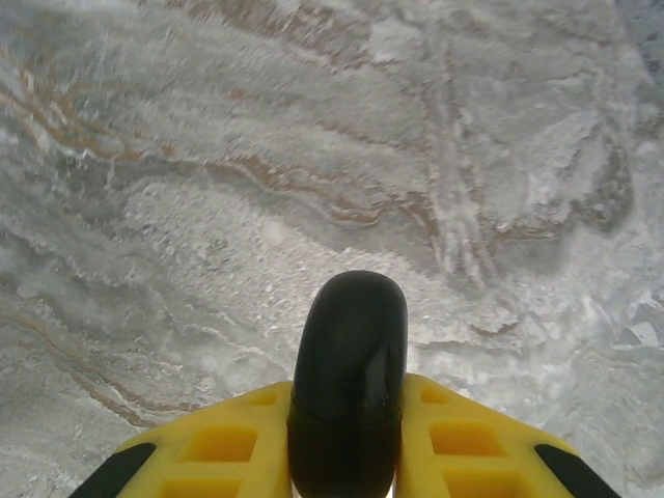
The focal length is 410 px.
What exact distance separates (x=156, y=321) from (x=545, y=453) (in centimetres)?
14.6

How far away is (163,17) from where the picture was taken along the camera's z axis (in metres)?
0.198

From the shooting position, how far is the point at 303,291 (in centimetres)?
19.5

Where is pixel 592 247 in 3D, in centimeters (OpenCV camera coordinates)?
(19.8, -0.2, 31.3)

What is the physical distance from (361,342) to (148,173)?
0.145 metres

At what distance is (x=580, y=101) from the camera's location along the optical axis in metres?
0.361

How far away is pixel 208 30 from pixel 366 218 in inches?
4.99

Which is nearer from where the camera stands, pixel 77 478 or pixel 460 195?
pixel 77 478

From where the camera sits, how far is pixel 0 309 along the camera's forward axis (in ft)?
0.464

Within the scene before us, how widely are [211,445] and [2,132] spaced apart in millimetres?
160

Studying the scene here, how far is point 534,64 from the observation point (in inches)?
13.44

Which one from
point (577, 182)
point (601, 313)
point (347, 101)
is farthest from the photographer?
point (577, 182)

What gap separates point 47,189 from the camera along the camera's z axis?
15.7 centimetres

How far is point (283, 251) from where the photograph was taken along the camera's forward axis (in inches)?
7.71

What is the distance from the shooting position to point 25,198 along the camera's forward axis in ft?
0.502

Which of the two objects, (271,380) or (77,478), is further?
(271,380)

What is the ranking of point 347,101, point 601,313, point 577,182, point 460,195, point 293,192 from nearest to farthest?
point 293,192 → point 347,101 → point 460,195 → point 601,313 → point 577,182

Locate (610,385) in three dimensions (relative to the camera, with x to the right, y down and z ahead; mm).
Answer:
(191, 95, 281)

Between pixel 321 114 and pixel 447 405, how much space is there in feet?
0.611

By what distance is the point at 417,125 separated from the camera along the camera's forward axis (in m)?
0.259

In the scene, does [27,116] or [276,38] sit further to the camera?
[276,38]

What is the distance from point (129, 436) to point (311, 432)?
0.117 metres

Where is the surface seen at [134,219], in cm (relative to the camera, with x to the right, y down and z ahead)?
(-8.4, -1.3, 16.9)
